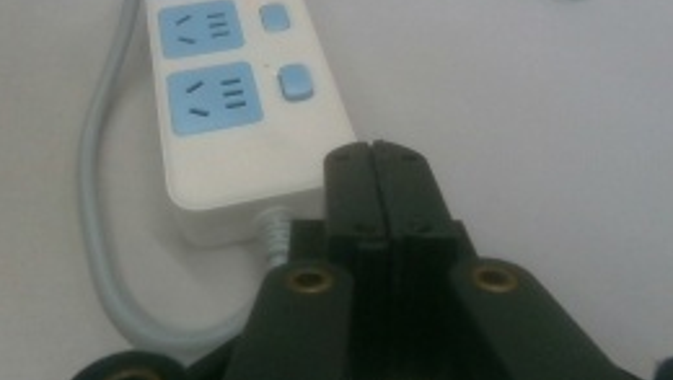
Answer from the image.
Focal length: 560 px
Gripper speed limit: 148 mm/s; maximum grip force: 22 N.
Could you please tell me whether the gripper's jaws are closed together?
Yes, the two jaws are closed together.
How far is the power strip @ (226, 73) from where the picture was taken (cm)? No need to be exact. Just the number.
22
Say which is more distant from the camera: the spot at (363, 63) or the spot at (612, 311).
spot at (363, 63)
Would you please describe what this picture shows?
A dark gripper is in front of a white power strip with blue sockets and buttons and a grey cable, all seen against a plain pale surface.
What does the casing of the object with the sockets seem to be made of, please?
Hard plastic, it seems.
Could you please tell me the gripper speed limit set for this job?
The gripper speed limit is 148 mm/s.
What distance separates the spot at (389, 60) from the power strip @ (226, 73) (cm)? No need to be exact. Just the number.
9
